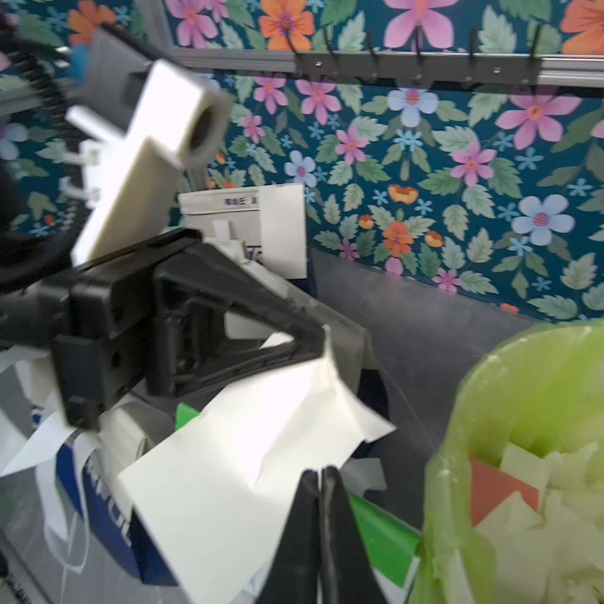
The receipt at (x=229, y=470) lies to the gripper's left.
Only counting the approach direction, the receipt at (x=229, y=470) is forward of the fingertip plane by 0.04 m.
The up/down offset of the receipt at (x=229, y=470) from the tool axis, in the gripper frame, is 0.05 m down.
